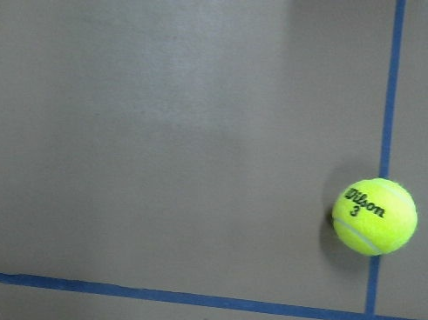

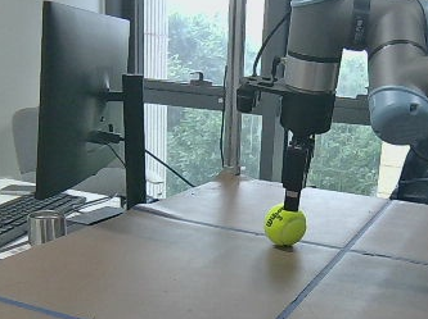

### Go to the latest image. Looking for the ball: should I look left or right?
Right

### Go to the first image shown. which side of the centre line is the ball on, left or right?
Right

